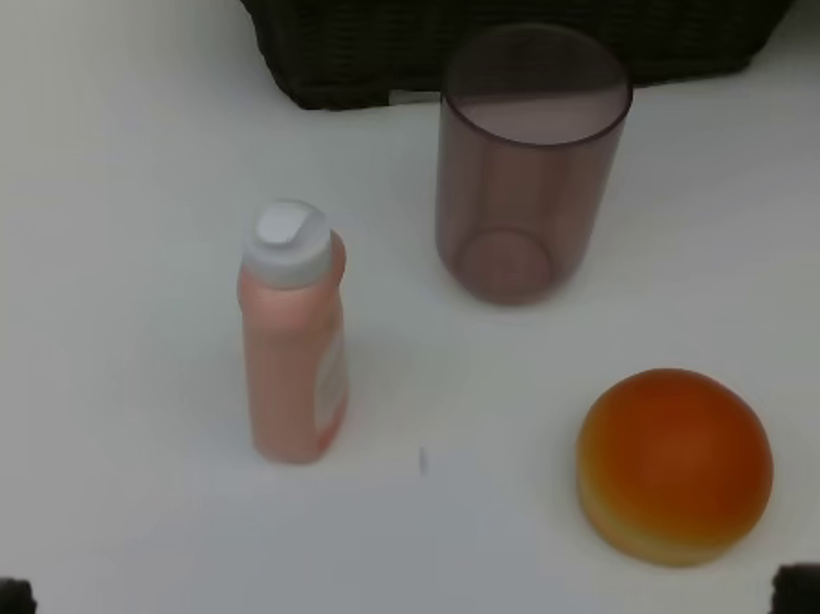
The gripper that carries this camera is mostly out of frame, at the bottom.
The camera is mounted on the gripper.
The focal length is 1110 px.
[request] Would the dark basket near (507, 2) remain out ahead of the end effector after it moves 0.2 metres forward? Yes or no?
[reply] yes
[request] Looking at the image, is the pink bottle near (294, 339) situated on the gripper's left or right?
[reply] left
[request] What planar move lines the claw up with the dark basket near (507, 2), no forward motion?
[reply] right: 0.059 metres / up: 0.020 metres
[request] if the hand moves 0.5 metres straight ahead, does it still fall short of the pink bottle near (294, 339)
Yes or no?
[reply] no
